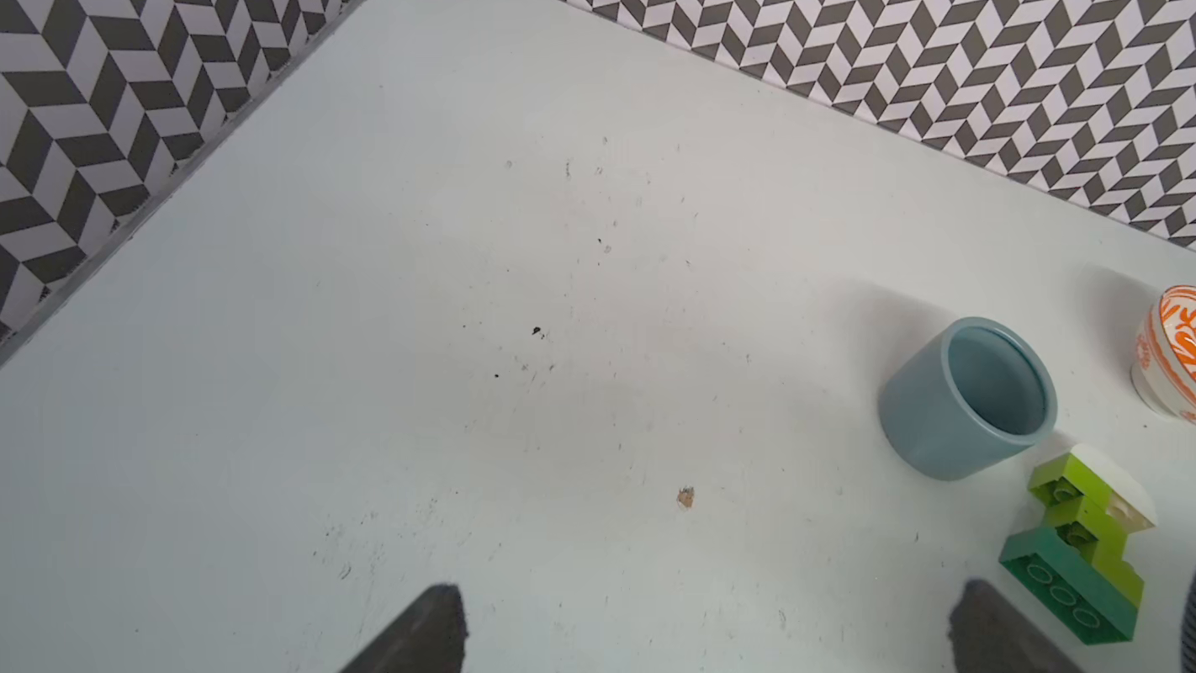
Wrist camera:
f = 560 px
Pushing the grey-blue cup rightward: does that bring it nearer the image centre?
no
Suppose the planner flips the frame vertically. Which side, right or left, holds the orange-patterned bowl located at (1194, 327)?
right
